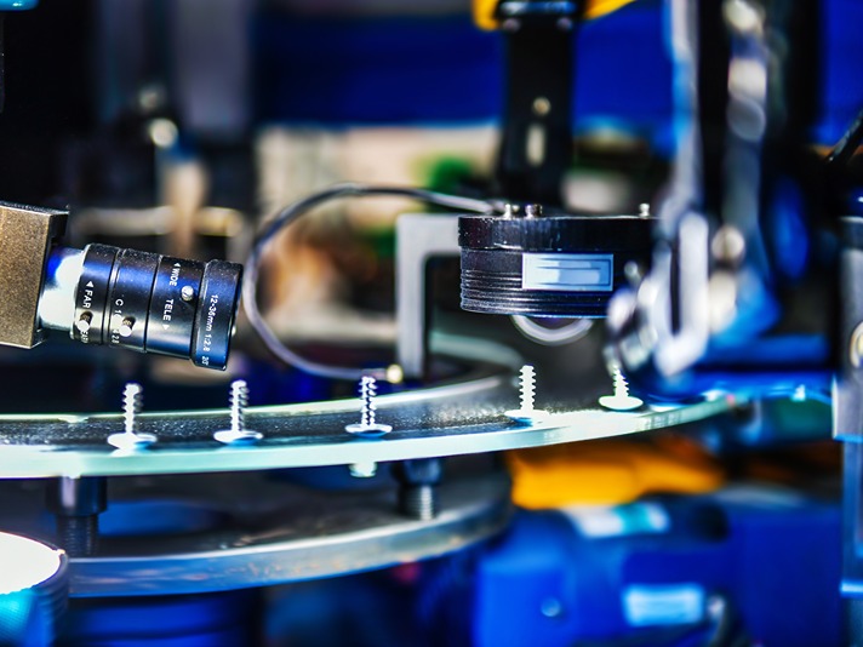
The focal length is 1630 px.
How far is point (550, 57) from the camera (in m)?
0.724
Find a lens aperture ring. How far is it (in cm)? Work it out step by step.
Position in the image: (130, 298)
Edges: (123, 345), (137, 251)
Span in the image = sqrt((137 - 123)^2 + (345 - 251)^2) = 95 px
Real span ≈ 3.2 cm
Distance = focal length * real span / span in the image = 1630 * 3.2 / 95 = 54.9 cm
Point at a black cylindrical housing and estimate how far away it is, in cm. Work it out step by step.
Position in the image: (549, 263)
Edges: (462, 273), (649, 251)
Span in the image = sqrt((649 - 462)^2 + (273 - 251)^2) = 188 px
Real span ≈ 6.4 cm
Distance = focal length * real span / span in the image = 1630 * 6.4 / 188 = 55.5 cm
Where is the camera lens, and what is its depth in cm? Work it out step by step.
Position in the image: (143, 301)
Edges: (46, 286), (235, 315)
Span in the image = sqrt((235 - 46)^2 + (315 - 286)^2) = 191 px
Real span ≈ 6.4 cm
Distance = focal length * real span / span in the image = 1630 * 6.4 / 191 = 54.6 cm
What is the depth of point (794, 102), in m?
0.445
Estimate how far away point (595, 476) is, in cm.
74.0
